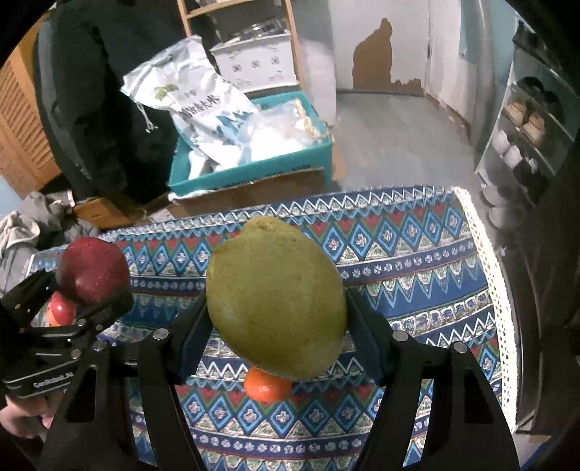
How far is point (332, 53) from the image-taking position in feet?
2.28

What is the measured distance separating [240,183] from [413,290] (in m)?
0.37

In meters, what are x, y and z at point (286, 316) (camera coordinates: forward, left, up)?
(0.078, -0.002, -0.030)

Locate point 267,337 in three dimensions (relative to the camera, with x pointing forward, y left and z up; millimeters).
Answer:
(77, 5, -38)

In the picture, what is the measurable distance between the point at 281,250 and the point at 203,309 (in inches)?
1.72

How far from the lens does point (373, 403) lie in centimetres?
17.6

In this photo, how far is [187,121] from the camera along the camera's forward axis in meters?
0.42

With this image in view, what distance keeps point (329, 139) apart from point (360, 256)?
261mm

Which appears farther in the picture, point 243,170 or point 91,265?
point 243,170

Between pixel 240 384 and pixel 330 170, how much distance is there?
43.3cm

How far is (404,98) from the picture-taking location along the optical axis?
1186 millimetres

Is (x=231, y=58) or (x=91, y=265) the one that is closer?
(x=91, y=265)

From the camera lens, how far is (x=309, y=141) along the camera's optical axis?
415 mm

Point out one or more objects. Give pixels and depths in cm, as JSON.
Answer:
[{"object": "tabletop", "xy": [417, 254], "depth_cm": 25.2}]

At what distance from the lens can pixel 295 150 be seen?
0.44 meters

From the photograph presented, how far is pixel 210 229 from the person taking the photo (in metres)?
0.31

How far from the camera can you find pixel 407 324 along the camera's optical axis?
21.5 centimetres

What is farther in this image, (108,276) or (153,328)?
(153,328)
